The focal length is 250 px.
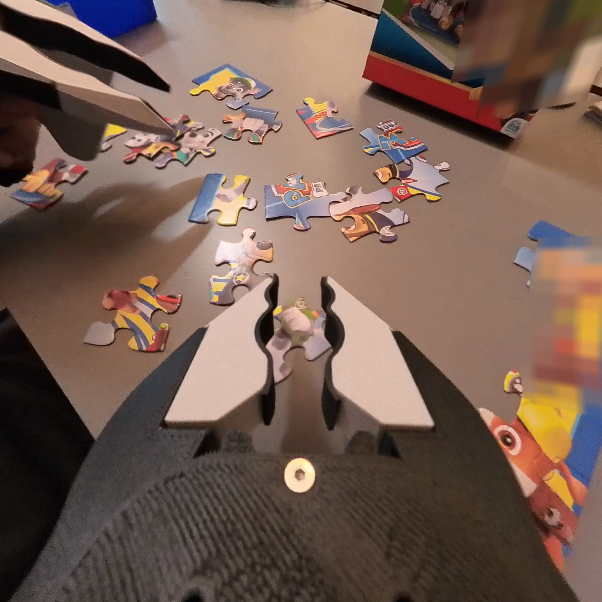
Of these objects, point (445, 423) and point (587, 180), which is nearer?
point (445, 423)

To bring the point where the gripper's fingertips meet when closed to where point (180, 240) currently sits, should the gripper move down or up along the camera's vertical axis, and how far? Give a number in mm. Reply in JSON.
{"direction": "up", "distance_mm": 37}

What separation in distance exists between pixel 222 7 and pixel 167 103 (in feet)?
0.865

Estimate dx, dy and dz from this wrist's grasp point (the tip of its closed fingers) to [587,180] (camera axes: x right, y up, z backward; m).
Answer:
(0.271, 0.100, -0.086)

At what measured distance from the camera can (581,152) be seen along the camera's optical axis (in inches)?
10.04

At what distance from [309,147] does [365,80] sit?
0.145 metres

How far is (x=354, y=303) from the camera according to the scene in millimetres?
109

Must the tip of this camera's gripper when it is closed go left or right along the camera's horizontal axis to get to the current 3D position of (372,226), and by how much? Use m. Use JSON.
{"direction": "right", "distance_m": 0.062}

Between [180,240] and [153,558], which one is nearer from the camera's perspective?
[153,558]

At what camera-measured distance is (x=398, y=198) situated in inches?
9.13

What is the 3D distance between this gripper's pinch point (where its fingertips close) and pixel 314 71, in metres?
0.330

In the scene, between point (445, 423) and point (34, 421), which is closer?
point (445, 423)

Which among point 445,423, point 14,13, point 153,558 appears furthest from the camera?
point 14,13

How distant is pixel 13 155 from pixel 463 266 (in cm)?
35.8

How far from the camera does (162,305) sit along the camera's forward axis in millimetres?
190

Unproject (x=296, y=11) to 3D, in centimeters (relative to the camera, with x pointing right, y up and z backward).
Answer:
(-0.7, 45.8, -39.9)

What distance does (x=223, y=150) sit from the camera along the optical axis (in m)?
0.265

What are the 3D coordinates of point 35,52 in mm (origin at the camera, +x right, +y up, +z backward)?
(-153, 144, -146)

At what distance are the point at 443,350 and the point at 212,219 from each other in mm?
214

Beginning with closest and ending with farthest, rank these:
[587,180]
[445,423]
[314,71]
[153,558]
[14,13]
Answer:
[153,558], [445,423], [14,13], [587,180], [314,71]

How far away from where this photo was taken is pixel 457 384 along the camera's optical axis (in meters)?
0.164

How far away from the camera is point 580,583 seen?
124mm

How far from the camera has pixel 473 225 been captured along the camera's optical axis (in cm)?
21.9

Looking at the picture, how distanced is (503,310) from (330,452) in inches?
6.25

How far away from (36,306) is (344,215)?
0.835 ft

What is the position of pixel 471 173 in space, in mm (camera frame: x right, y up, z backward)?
(165, 124, -245)

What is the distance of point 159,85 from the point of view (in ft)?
0.686
